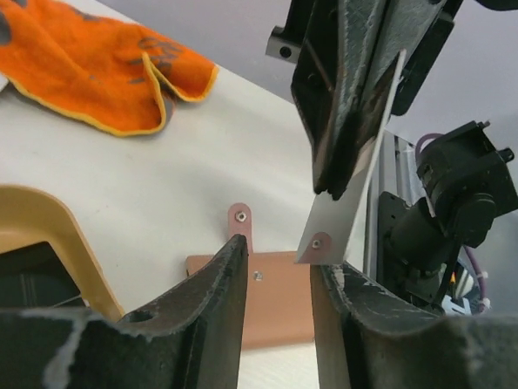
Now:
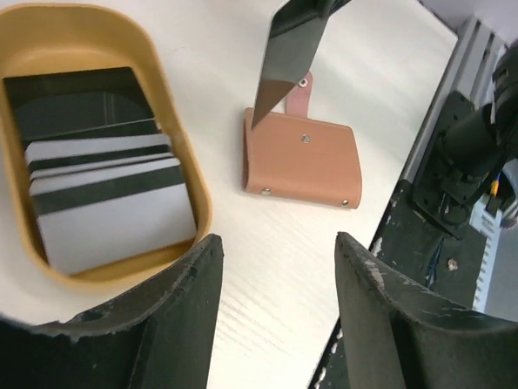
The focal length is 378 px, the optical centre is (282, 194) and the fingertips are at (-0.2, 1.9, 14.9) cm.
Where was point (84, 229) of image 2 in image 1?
out of view
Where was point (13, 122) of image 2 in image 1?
out of view
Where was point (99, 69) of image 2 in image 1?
[9, 251]
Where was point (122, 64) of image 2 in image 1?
[36, 239]
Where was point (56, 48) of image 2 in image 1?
out of view
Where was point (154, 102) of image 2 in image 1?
[78, 276]
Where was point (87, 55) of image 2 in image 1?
out of view
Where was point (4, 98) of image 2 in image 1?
out of view
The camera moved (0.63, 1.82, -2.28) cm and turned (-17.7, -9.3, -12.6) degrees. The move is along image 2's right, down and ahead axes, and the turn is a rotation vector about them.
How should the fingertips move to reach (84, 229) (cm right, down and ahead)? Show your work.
Match in image 1: out of view, so can't triangulate
Estimated depth ≈ 21.6 cm
Right of the camera = (x - centre x) * depth / focal length = (84 - 282) * 21.6 / 378 = -11.3 cm
Down from the camera = (y - centre y) * depth / focal length = (229 - 194) * 21.6 / 378 = 2.0 cm
Offset = (right, down, depth) - fingertips = (-11.3, 2.0, 21.6) - (-0.2, 1.9, 14.9) = (-11.1, 0.1, 6.7) cm
Between the fingers? no
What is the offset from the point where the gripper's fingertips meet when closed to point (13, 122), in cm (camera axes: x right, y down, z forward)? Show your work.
Match in image 1: out of view, so can't triangulate
Estimated depth ≈ 23.8 cm
Right of the camera ≈ -17.2 cm
Down from the camera ≈ -4.6 cm
Offset = (right, down, depth) - fingertips = (-17.2, -4.6, 23.8) - (-0.2, 1.9, 14.9) = (-17.0, -6.5, 8.9) cm
Between the fingers? no
